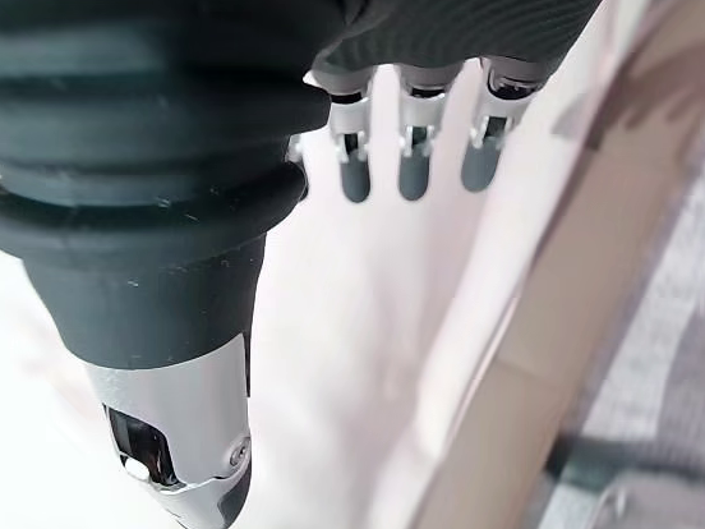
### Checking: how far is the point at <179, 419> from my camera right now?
The point at <179, 419> lies at roughly 6.1 centimetres from the camera.

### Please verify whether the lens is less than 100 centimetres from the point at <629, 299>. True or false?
true

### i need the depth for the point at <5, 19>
The depth at the point at <5, 19> is 3.7 centimetres.

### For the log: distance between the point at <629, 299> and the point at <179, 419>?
The Euclidean distance from the point at <629, 299> to the point at <179, 419> measures 61.1 centimetres.

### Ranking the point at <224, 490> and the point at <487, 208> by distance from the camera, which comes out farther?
When the point at <224, 490> and the point at <487, 208> are compared by camera distance, the farther is the point at <487, 208>.

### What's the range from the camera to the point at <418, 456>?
From the lens, the point at <418, 456> is about 30.9 centimetres away.

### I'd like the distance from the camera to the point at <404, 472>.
Relative to the camera, the point at <404, 472> sits at a depth of 30.2 centimetres.

